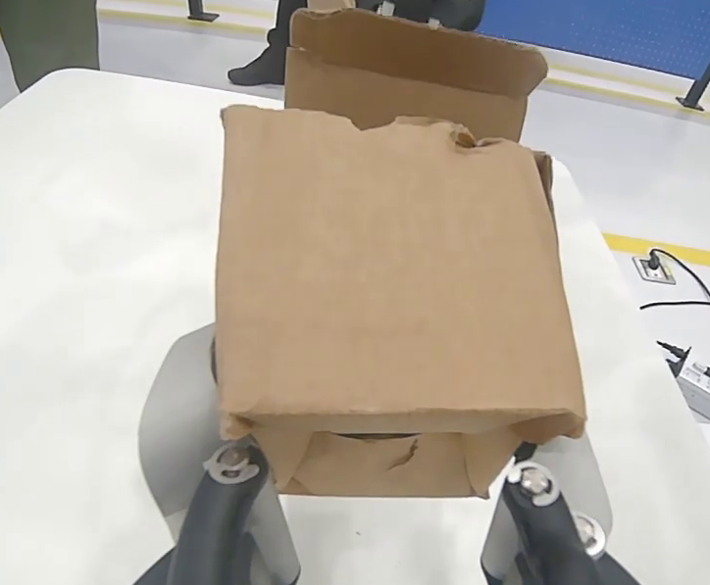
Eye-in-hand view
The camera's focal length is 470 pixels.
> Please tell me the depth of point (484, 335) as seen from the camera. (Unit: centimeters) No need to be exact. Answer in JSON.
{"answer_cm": 9}
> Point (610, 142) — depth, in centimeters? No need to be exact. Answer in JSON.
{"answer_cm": 232}
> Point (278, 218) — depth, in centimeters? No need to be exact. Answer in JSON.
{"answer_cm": 11}
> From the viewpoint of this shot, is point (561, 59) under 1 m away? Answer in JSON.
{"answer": false}
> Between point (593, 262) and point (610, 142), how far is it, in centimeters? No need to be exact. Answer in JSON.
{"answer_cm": 227}
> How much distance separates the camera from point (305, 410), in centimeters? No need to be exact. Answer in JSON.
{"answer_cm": 8}
